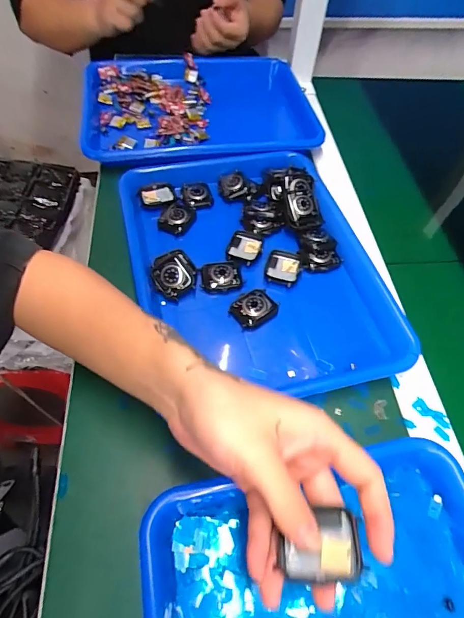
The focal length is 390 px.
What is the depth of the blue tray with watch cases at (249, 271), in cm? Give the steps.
Endpoints: (137, 300), (395, 300)
Physical size ≈ 29.1 cm
Size in the image = 395 - 137 = 258 px
Depth = focal length · physical size / size in the image = 390 · 29.1 / 258 = 44.0 cm
